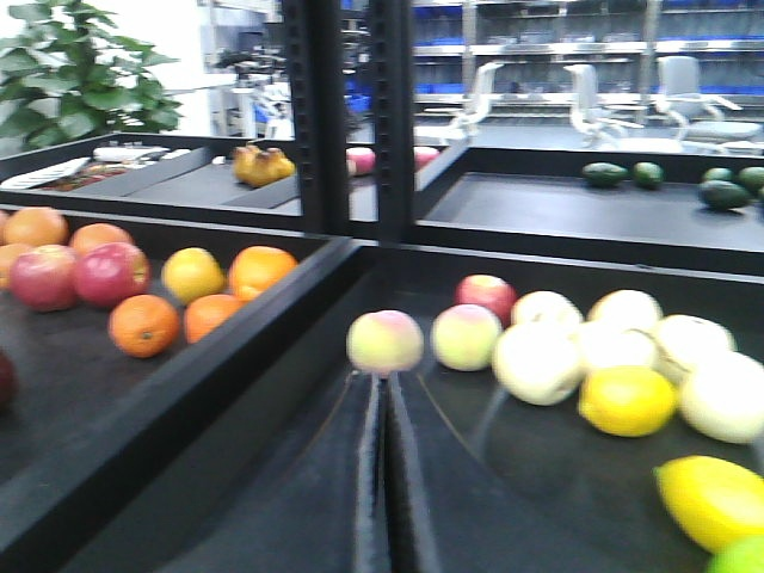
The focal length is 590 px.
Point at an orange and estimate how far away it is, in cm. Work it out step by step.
Pixel: (145, 322)
Opposite edges: (121, 302), (166, 348)
Apparent span = sqrt((166 - 121)^2 + (348 - 302)^2) = 64 px
Actual span ≈ 7.6 cm
Distance = focal length * actual span / apparent span = 590 * 7.6 / 64 = 70.1 cm
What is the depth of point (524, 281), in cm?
81.8
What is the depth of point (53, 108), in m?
2.739
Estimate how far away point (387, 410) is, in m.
0.103
